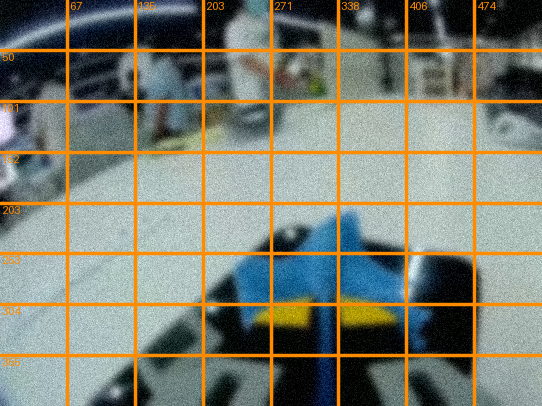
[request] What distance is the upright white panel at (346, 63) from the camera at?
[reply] ~36.6 inches
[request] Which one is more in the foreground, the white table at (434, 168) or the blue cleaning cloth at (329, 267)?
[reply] the blue cleaning cloth
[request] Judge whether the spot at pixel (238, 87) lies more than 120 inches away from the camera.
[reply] no
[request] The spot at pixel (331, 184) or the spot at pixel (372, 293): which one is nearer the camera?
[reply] the spot at pixel (372, 293)
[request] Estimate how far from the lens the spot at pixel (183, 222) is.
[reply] ~10.5 inches
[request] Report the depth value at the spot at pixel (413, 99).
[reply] ~39.2 inches
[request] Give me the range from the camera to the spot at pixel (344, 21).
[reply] ~181.7 inches
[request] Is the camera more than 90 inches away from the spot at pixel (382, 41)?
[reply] no
